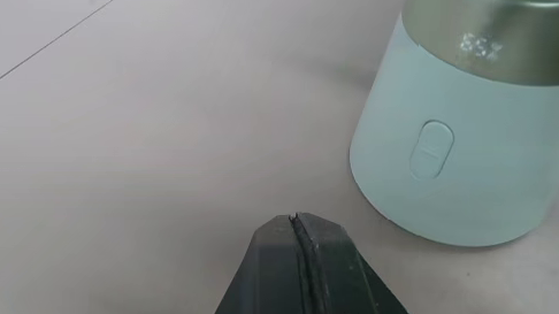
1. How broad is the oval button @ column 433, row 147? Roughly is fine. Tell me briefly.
The real width of the oval button @ column 433, row 147 is roughly 1 cm.
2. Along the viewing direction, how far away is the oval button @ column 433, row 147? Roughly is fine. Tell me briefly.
The distance between the lens and the oval button @ column 433, row 147 is 14 cm.
